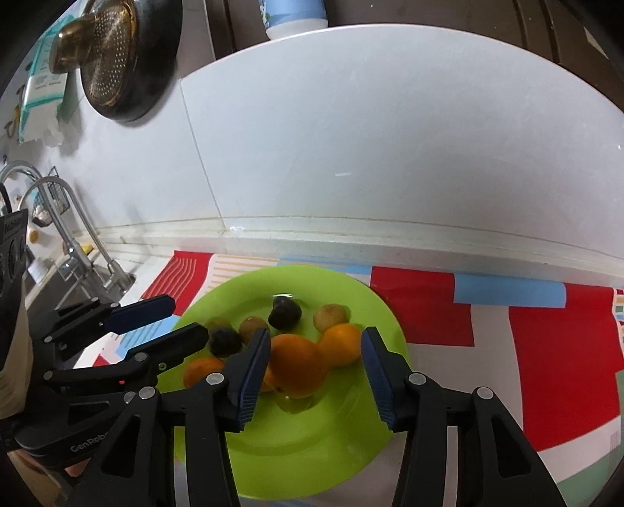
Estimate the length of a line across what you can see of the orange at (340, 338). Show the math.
Physical size ≈ 3.2 cm
Edges: (340, 323), (340, 366)
Apparent size = 366 - 323 = 43 px
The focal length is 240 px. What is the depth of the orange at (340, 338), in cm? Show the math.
Depth = focal length × physical size / apparent size = 240 × 3.2 / 43 = 17.9 cm
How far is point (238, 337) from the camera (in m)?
0.187
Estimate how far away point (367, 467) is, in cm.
11.8
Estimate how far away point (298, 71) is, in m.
0.148
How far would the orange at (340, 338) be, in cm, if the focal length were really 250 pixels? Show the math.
Depth = focal length × physical size / apparent size = 250 × 3.2 / 43 = 18.6 cm
